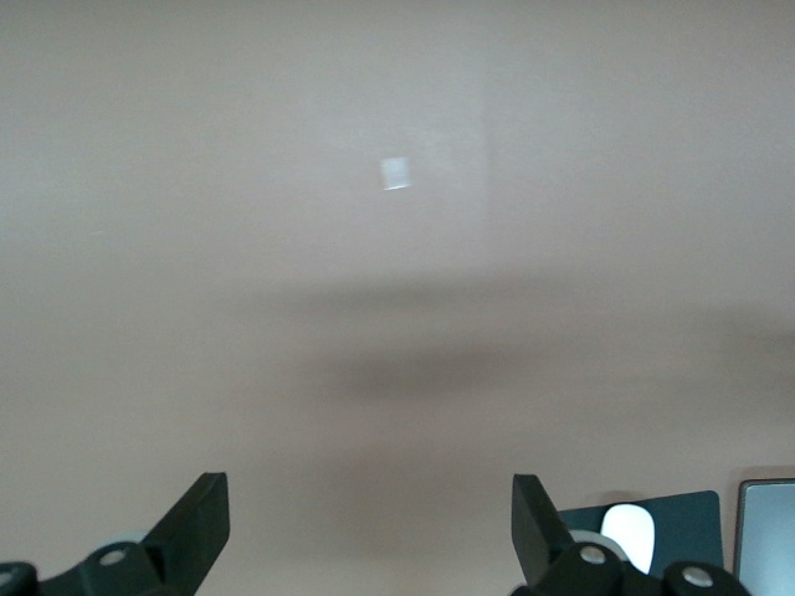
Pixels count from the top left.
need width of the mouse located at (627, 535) It measures about 6.5 centimeters.
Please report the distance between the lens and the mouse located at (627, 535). Depth: 53.7 centimeters.
